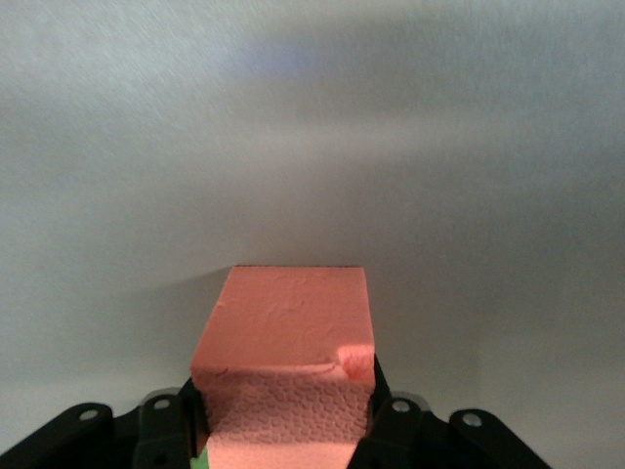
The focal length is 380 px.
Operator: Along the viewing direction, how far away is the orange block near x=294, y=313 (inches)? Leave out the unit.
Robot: 5.6
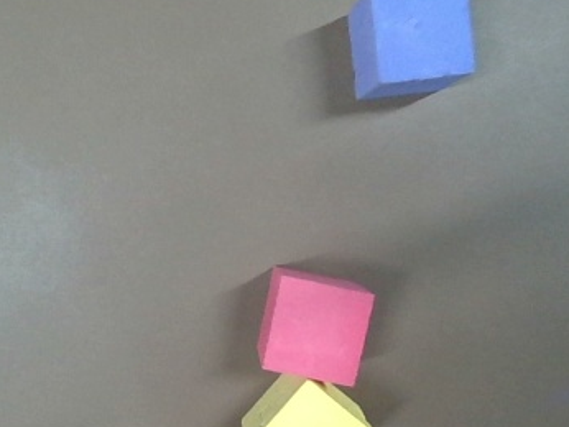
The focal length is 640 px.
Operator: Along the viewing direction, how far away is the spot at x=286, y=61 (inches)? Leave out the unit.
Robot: 17.7
